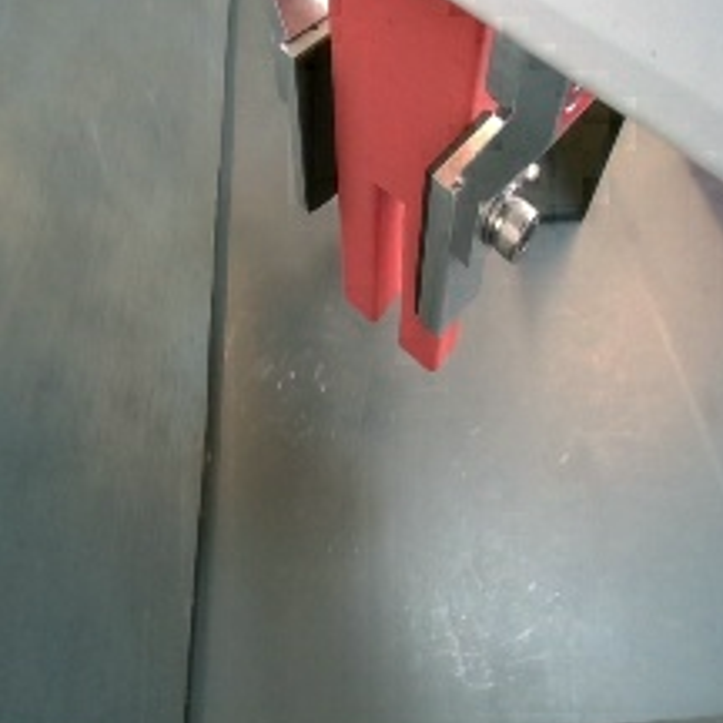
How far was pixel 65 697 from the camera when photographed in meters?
0.168

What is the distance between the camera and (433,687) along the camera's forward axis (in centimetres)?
21.2

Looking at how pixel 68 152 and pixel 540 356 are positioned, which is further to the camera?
pixel 540 356

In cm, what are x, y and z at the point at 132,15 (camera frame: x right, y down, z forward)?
(-13.6, -15.5, 30.2)

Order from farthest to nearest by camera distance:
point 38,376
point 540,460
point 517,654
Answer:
point 540,460 > point 517,654 > point 38,376

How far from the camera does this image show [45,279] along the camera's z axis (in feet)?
0.681

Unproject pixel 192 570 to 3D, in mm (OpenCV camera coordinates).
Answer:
(-69, 64, 216)

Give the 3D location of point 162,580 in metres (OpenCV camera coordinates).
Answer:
(-0.078, 0.064, 0.205)

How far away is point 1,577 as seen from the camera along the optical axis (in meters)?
0.165

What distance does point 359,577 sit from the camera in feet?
0.750

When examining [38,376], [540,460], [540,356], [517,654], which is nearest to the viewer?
[38,376]

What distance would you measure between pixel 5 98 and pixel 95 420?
0.115m

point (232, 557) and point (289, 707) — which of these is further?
point (232, 557)

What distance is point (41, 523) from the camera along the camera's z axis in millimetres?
178

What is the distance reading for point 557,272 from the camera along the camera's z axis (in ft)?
1.005

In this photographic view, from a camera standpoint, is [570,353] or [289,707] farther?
[570,353]

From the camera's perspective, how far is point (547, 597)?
22.8 cm

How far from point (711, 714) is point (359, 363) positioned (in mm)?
187

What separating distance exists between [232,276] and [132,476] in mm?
113

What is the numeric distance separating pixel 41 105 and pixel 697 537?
1.106 ft

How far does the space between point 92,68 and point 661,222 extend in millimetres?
339

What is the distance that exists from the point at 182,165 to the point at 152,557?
166 millimetres

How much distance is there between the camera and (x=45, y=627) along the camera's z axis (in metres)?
0.170
